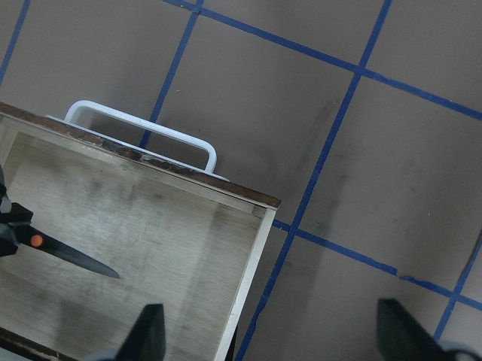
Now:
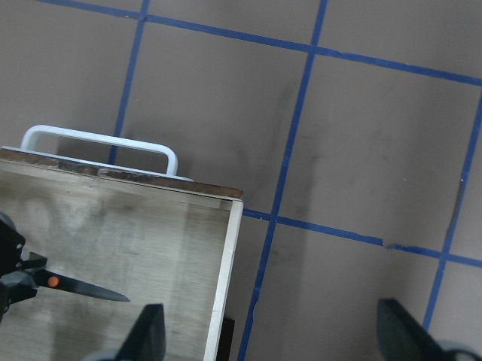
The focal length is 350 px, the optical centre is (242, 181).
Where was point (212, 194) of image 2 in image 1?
[249, 198]
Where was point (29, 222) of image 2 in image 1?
[57, 194]
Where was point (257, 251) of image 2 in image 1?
[271, 260]
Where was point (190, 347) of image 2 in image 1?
[198, 345]
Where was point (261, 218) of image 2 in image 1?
[281, 228]
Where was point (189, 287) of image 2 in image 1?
[206, 285]
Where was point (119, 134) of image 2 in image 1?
[154, 121]
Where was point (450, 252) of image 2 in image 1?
[461, 293]
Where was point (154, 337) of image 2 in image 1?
on the gripper
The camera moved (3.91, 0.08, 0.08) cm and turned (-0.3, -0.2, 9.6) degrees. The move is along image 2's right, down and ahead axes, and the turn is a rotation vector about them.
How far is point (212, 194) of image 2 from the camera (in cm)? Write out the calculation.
Match in image 1: (249, 198)
Lens distortion: small
With the camera's turn undone = (249, 198) rotated by (0.3, 0.2, -9.6) degrees = (253, 195)
Parallax in x = 253 − 212 = 41 px
Pixels from centre = 253 − 242 = 11 px
Depth = (focal length × move right − pixels from centre × move ahead) / parallax = (350 × 3.91 − 11 × 0.08) / 41 = (1368.5 − 0.88) / 41 = 1367.62 / 41 = 33.4 cm
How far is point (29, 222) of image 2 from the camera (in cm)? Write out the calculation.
Match in image 1: (57, 194)
Lens distortion: small
With the camera's turn undone = (57, 194) rotated by (0.3, 0.2, -9.6) degrees = (63, 223)
Parallax in x = 63 − 29 = 34 px
Pixels from centre = 63 − 242 = -179 px
Depth = (focal length × move right − pixels from centre × move ahead) / parallax = (350 × 3.91 − (-179) × 0.08) / 34 = (1368.5 − (-14.32)) / 34 = 1382.82 / 34 = 40.7 cm
